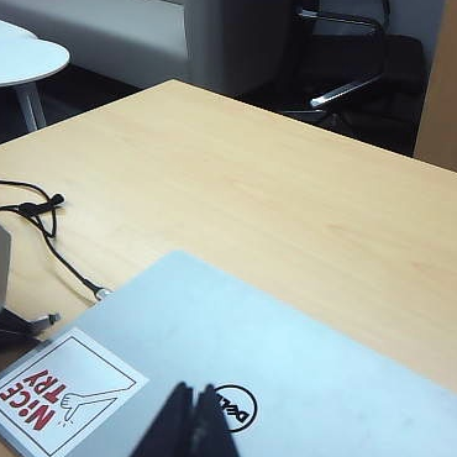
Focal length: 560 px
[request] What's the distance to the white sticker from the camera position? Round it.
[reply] Approximately 42 cm
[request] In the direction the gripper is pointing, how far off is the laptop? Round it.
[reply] Approximately 20 cm
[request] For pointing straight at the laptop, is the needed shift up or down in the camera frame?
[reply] Down
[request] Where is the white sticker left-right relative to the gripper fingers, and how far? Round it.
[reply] 14 cm to the left
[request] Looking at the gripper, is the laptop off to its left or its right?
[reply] Right
